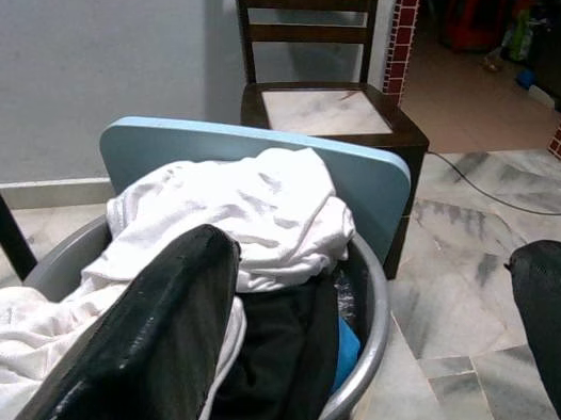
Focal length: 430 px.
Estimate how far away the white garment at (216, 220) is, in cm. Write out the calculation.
True size ≈ 25.8 cm
Endpoints: (108, 220), (351, 220)
Apparent size = 351 − 108 = 243 px
Distance = focal length × true size ÷ apparent size = 430 × 25.8 ÷ 243 = 45.7 cm
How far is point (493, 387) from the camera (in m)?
1.01
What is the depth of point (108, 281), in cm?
39.4
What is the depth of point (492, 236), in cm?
142.6
